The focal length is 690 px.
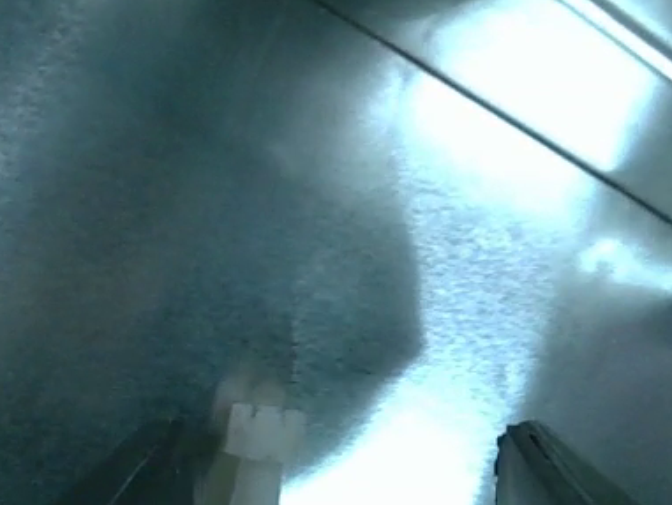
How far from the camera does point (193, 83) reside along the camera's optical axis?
4.00 inches

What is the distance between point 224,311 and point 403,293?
0.029m

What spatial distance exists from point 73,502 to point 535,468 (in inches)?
2.03

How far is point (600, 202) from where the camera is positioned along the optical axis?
12.5cm

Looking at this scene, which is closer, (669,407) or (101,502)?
(101,502)

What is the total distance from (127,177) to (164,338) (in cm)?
2.4

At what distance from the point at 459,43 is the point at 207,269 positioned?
0.168 feet

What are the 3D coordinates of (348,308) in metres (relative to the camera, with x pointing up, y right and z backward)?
(-0.009, 0.002, -0.112)

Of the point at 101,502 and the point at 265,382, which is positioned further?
the point at 265,382

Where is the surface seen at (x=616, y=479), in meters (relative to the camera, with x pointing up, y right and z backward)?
(-0.042, 0.052, -0.130)

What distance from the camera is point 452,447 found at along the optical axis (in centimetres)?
11.9

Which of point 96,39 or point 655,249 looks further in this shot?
point 655,249

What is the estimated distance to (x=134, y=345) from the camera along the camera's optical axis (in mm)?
103

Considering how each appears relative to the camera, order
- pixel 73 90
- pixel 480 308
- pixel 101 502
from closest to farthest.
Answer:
pixel 101 502
pixel 73 90
pixel 480 308

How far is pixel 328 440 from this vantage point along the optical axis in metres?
0.113

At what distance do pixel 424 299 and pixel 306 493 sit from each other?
36mm

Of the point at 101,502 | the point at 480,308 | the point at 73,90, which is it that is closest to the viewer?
the point at 101,502

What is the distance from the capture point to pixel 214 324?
0.106 metres

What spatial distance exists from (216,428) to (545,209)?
0.067 meters

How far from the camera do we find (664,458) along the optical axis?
0.430 feet

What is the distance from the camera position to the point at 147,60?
0.100 meters

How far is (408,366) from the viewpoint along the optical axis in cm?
11.6

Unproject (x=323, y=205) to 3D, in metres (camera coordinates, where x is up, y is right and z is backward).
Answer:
(0.007, -0.002, -0.109)
